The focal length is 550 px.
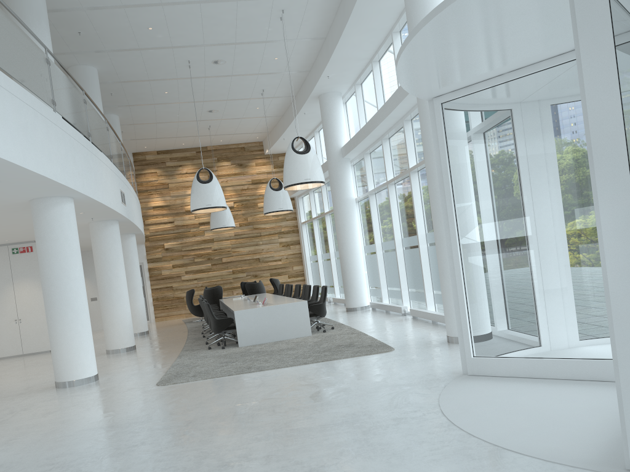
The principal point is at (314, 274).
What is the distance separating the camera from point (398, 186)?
42.0ft

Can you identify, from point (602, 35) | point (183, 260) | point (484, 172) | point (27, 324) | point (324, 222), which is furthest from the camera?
point (183, 260)

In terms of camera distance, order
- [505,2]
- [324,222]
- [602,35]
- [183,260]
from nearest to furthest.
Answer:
1. [602,35]
2. [505,2]
3. [324,222]
4. [183,260]

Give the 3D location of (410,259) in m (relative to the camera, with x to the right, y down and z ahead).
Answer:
(2.22, -0.33, 12.66)

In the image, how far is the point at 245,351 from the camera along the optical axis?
10.1 m

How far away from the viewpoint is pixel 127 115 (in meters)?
16.6

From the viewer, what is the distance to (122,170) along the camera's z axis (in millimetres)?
13386

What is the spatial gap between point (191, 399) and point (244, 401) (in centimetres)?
89

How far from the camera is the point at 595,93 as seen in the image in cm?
309

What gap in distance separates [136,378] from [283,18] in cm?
765

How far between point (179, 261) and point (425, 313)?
43.1 ft

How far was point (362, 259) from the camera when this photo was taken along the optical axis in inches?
609

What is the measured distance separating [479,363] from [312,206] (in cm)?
1528

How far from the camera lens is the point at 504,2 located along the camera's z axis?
3.85 metres

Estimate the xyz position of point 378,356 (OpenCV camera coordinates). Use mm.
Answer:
(930, 1214, 7972)

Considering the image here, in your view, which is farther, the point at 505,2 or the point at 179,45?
the point at 179,45

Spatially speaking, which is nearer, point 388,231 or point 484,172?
point 484,172

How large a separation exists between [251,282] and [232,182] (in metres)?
4.37

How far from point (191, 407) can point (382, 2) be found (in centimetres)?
814

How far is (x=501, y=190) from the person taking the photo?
5687 mm

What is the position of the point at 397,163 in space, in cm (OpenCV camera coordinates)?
(192, -256, 1267)

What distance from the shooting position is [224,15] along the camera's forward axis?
1106 centimetres

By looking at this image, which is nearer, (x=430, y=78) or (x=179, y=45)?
(x=430, y=78)
